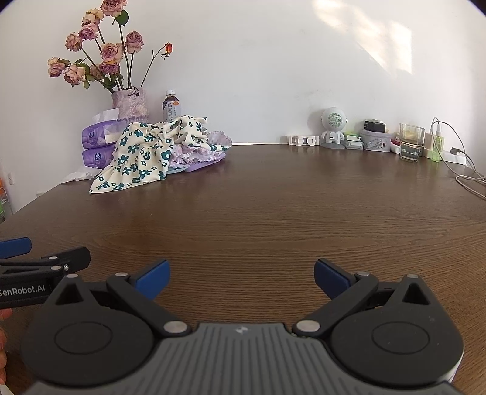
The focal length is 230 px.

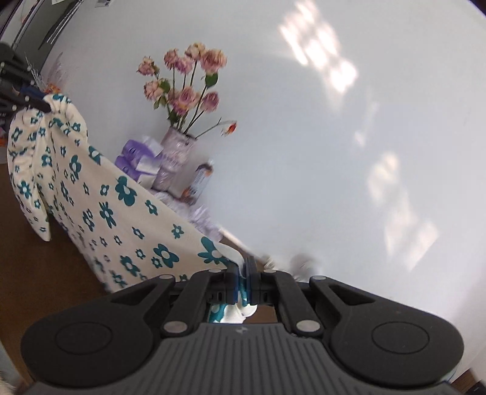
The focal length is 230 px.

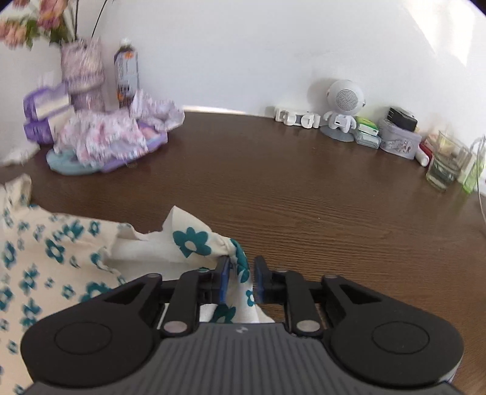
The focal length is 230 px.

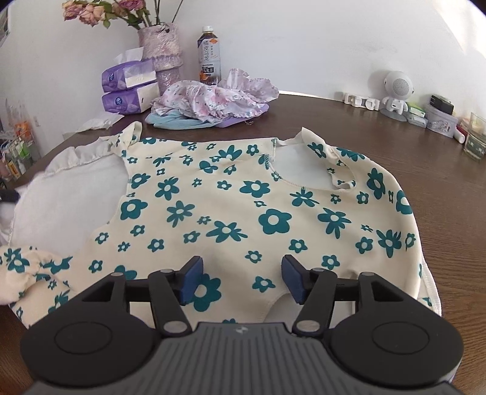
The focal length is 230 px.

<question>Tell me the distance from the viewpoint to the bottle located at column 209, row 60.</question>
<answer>approx. 21.1 inches</answer>
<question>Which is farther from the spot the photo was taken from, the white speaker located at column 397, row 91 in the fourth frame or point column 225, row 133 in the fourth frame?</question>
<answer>the white speaker located at column 397, row 91 in the fourth frame</answer>
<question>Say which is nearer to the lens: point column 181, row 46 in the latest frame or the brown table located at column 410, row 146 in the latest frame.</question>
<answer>the brown table located at column 410, row 146 in the latest frame</answer>
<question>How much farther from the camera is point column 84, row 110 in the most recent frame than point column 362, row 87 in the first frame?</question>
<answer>8.8 inches</answer>
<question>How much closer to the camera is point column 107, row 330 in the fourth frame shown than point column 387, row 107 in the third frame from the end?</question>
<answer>24.1 inches</answer>
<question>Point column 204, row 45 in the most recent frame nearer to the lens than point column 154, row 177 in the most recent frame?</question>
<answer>no</answer>
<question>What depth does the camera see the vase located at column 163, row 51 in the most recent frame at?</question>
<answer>approx. 19.9 inches</answer>
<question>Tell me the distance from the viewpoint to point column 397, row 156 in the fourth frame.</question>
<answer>approx. 12.3 inches</answer>
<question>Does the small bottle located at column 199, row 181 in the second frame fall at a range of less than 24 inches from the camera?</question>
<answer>no</answer>
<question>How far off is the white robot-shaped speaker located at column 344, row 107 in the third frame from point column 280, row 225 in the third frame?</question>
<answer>approx. 13.3 inches</answer>
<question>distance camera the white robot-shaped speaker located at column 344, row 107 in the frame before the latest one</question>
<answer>approx. 16.5 inches</answer>
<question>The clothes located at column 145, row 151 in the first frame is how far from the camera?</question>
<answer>approx. 19.2 inches</answer>
